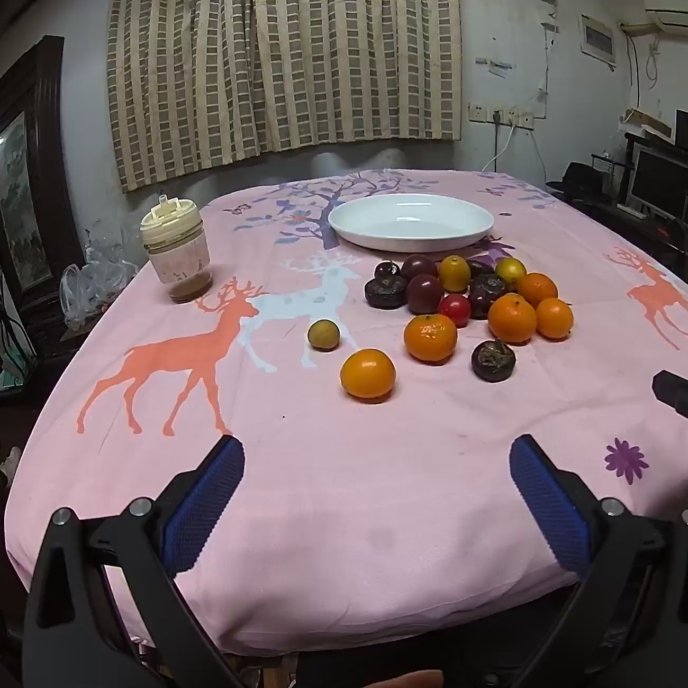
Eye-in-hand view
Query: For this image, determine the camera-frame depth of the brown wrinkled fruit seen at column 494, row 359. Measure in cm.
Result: 24.0 cm
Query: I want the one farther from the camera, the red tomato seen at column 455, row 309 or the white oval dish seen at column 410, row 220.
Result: The white oval dish
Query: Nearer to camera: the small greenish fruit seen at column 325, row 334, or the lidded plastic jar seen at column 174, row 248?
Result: The small greenish fruit
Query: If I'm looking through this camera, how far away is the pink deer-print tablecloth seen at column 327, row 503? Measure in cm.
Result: 16.8 cm
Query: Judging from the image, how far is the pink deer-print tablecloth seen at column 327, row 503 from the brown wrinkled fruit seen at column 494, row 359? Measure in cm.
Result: 15.9 cm
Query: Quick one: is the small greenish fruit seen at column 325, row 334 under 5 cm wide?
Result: Yes
